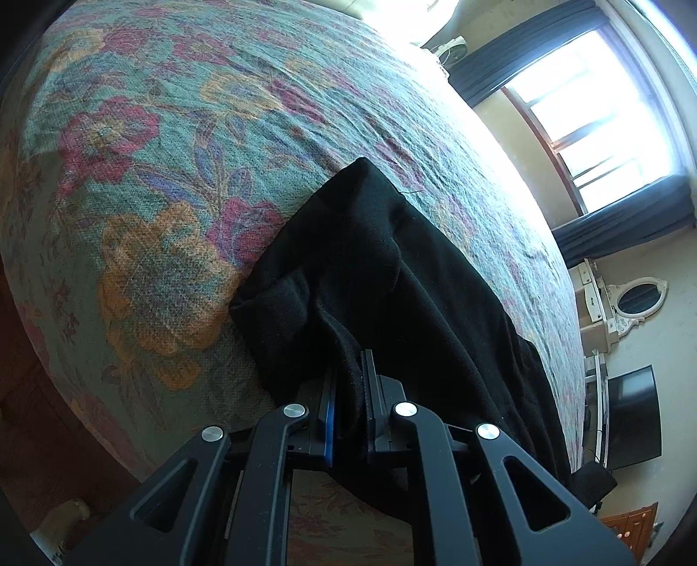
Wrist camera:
What distance separates the floral bedspread seen at (173, 152) from the camera? In m, please.
approx. 0.115 m

Determine whether the spot at pixel (509, 88) or the spot at pixel (373, 237) is closer to the camera.
the spot at pixel (373, 237)

Measure how far the spot at pixel (524, 369) and the floral bedspread seen at (173, 152) are from each other. In m, please.
approx. 0.372 m

is the spot at pixel (307, 277) nearer to camera compared to the spot at pixel (512, 286)
Return a boolean.
true

How much is the distance from the spot at pixel (373, 237) to the spot at pixel (390, 311)? In m, please.
approx. 0.042 m

Tell me: the spot at pixel (524, 369) or the spot at pixel (451, 259), which is nearer the camera?
the spot at pixel (451, 259)

At what distance from the camera does the spot at pixel (390, 311) appear? In m, please.
approx. 0.147 m

